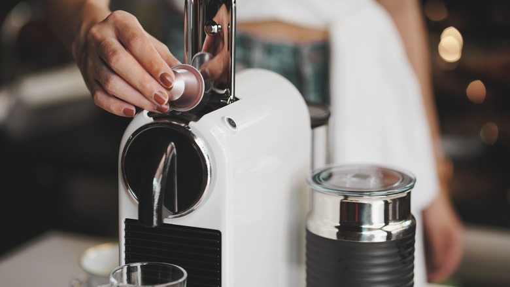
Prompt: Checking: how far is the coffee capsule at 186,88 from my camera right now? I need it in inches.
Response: Close to 26.6 in.

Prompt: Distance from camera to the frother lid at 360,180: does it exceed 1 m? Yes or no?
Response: no

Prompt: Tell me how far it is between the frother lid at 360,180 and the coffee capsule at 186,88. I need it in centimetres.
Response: Around 18.3 cm, point to point.

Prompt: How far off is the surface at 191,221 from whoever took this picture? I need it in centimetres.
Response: 68.4 cm, roughly.

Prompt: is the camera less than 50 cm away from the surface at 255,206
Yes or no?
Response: no

